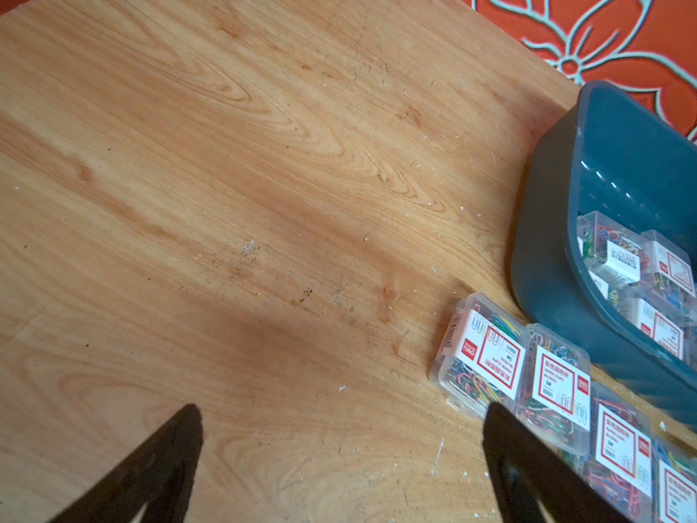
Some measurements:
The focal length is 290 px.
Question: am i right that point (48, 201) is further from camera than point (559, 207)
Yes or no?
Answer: no

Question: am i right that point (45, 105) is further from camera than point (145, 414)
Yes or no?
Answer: yes

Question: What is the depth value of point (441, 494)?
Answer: Looks like 7.2 in.

